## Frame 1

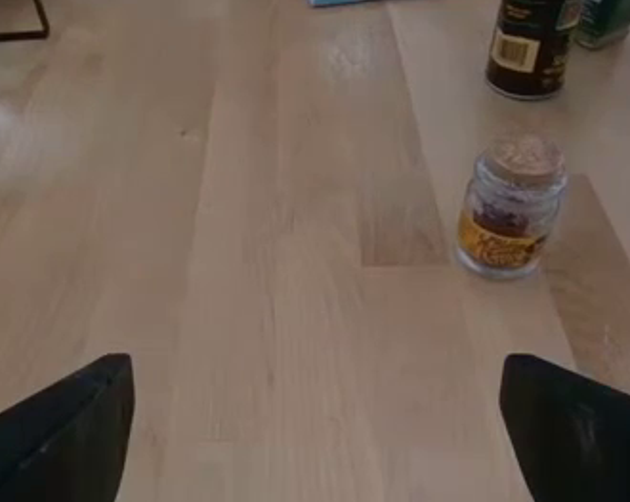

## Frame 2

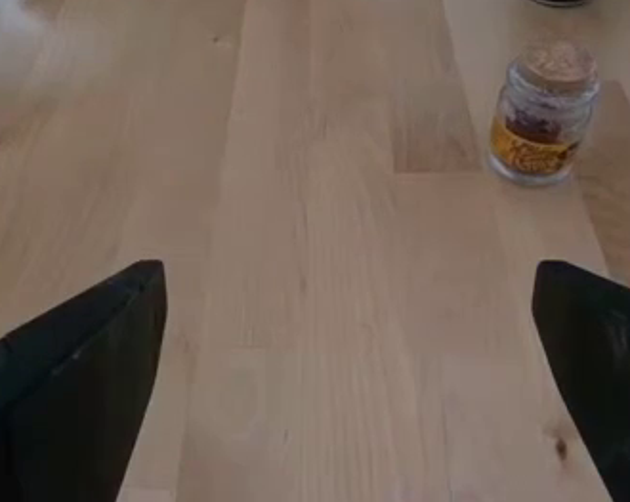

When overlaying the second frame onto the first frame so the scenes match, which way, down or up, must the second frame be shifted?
down

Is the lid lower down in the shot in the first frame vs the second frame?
yes

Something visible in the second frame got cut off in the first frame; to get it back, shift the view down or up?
down

